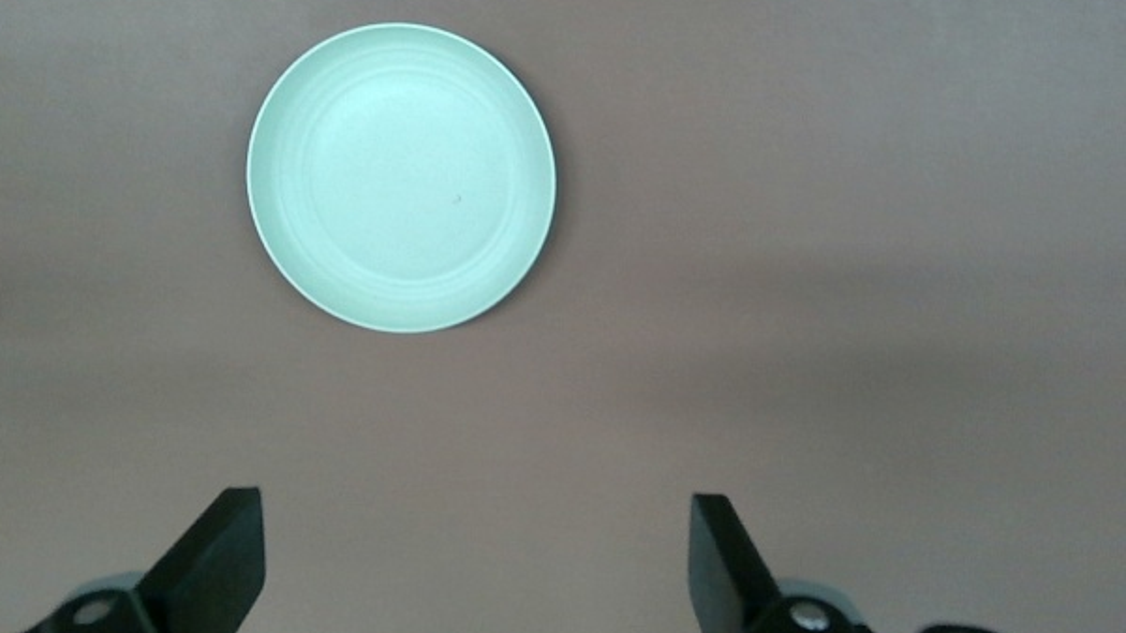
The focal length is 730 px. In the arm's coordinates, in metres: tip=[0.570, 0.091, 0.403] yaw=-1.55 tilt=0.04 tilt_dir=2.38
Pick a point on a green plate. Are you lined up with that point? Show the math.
Green plate: at (403, 165)
Where the gripper would land: (527, 249)
Error right in the picture ≈ -0.093 m
Error up in the picture ≈ 0.063 m
Picture right, in the arm's axes = (cos(yaw), sin(yaw)) = (cos(-1.55), sin(-1.55)) = (0.021, -1.000)
Picture up, in the arm's axes = (-sin(yaw), cos(yaw)) = (1.000, 0.021)
Move = error right × picture right + error up × picture up = -0.093 × (0.021, -1.000) + 0.063 × (1.000, 0.021) = (0.061, 0.094) m
Goal = tip + move = (0.570, 0.091) + (0.061, 0.094) = (0.631, 0.185) m
Length of the move = √(0.061² + 0.094²) = 0.112 m
Lined up (within 0.02 m)? 0.112 ≥ 0.02, so no
